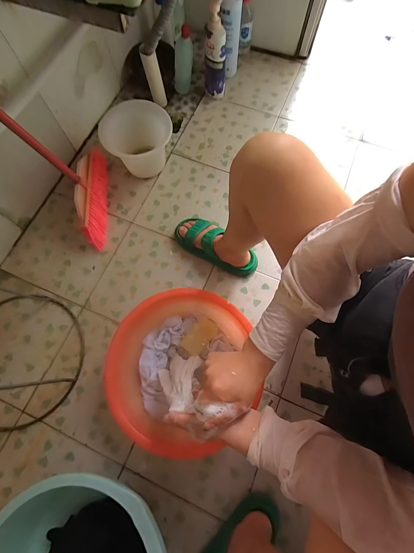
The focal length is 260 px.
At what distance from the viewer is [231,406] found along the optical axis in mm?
354

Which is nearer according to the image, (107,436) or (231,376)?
(231,376)

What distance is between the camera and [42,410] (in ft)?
2.21

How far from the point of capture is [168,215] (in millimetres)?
847

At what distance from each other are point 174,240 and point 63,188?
43.6 cm

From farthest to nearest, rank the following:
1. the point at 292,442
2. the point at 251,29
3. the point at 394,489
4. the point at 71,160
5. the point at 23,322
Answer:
the point at 251,29, the point at 71,160, the point at 23,322, the point at 292,442, the point at 394,489

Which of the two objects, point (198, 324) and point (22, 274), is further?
point (22, 274)

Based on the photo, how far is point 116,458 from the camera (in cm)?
64.6

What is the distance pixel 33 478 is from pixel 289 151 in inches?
35.68

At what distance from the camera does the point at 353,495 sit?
0.980ft

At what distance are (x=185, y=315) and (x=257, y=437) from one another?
37.5 cm

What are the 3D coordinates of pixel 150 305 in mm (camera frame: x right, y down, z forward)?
(-136, 69, 626)

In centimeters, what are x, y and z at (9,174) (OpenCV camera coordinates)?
(-52.9, -27.3, 69.4)

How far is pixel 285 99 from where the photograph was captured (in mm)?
977

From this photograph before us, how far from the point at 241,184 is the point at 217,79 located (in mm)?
782

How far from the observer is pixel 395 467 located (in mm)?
318

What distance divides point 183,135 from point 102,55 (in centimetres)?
35.4

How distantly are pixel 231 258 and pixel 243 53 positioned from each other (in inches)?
36.89

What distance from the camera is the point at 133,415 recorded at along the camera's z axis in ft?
1.94

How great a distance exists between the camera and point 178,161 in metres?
0.90

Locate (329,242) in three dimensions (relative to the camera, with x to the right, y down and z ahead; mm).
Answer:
(152, -42, 322)

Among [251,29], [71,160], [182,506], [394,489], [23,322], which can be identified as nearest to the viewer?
[394,489]

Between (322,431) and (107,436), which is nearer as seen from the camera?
(322,431)
